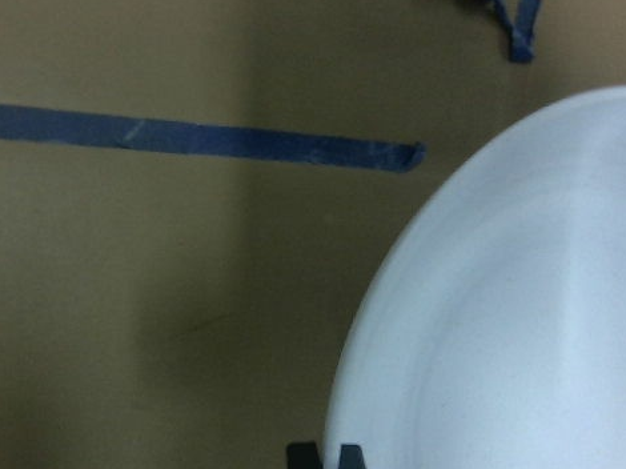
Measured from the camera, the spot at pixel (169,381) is 20 centimeters away.
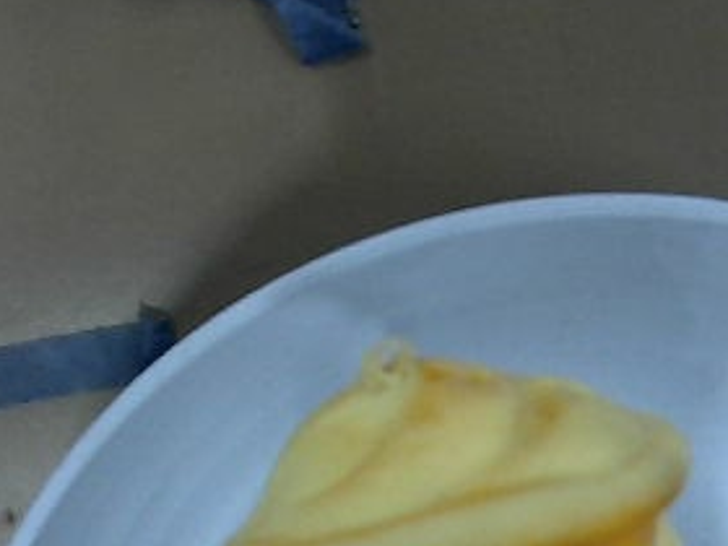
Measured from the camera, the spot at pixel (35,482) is 20 centimeters away.
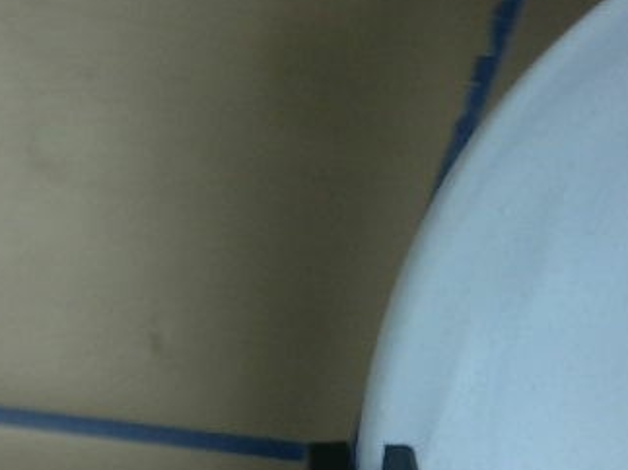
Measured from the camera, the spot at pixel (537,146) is 20 centimeters away.
